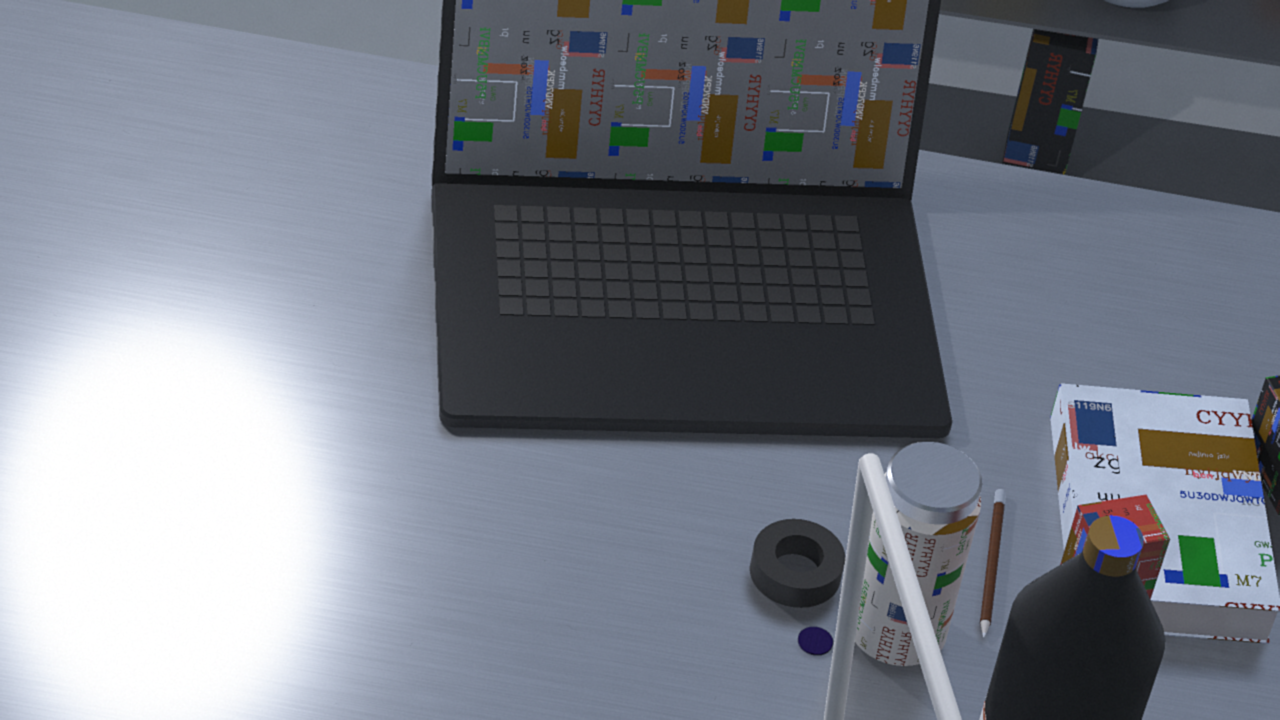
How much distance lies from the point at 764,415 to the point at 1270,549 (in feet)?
1.142

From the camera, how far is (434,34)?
379.0cm

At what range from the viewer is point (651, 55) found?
92.20 inches

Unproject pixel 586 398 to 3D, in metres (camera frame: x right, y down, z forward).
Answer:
(-0.036, 0.026, 2.245)

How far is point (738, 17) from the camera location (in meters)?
2.332

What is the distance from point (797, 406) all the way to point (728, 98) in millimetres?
246

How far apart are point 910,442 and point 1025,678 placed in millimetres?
445

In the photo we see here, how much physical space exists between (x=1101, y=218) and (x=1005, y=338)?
15.8cm

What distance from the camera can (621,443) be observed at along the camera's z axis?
2235 millimetres

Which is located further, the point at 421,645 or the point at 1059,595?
the point at 421,645

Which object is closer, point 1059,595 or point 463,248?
point 1059,595

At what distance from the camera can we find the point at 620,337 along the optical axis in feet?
7.513

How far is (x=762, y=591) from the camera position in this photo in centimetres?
215.2

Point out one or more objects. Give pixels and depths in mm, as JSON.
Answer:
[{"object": "book", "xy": [1186, 491], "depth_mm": 2213}]

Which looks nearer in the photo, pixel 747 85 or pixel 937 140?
pixel 747 85

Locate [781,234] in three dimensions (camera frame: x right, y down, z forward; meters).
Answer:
(0.101, -0.090, 2.380)

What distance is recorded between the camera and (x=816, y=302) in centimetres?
233.4

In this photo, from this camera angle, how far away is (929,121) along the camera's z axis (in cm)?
376.5
